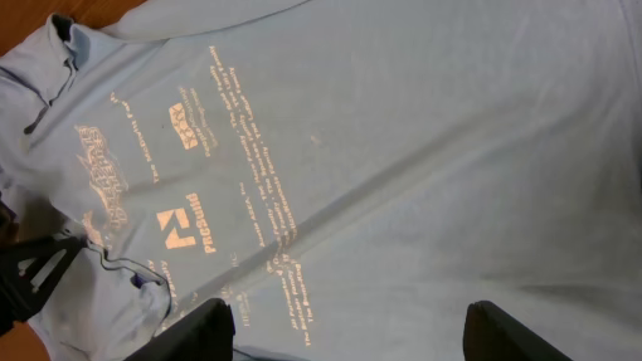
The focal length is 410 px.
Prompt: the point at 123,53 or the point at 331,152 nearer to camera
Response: point at 331,152

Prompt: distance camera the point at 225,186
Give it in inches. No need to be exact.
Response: 14

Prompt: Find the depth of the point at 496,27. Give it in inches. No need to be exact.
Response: 8

